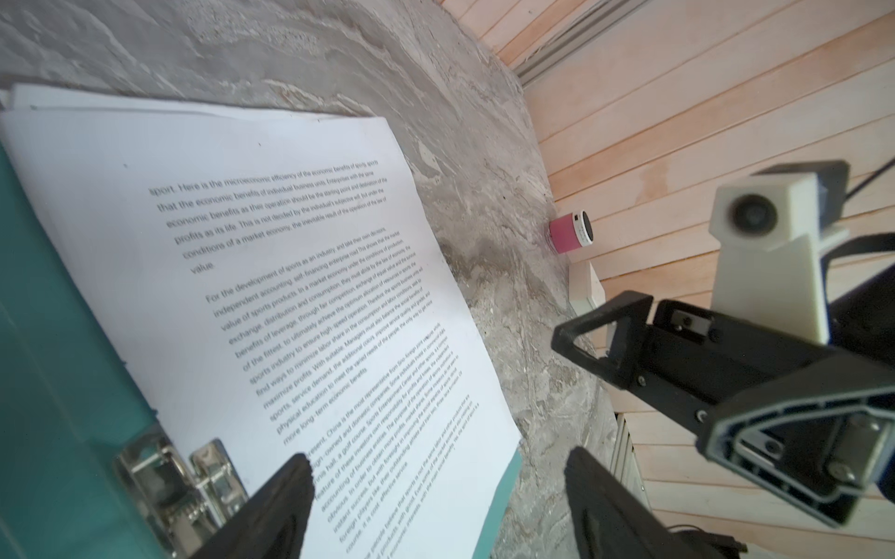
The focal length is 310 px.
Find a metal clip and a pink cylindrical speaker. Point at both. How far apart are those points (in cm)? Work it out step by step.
Metal clip: pixel (184, 503), depth ≈ 11.8 cm
Pink cylindrical speaker: pixel (570, 228), depth ≈ 55.1 cm
Difference across the image ≈ 37.2 cm
Depth difference = 55.1 - 11.8 = 43.3 cm
Total distance = sqrt(difference across the image^2 + depth difference^2) = sqrt(37.2^2 + 43.3^2) = 57.1 cm
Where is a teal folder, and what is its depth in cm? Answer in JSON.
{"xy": [72, 404], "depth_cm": 10.4}
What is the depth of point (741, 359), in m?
0.172
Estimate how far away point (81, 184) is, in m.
0.117
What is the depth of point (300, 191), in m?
0.188
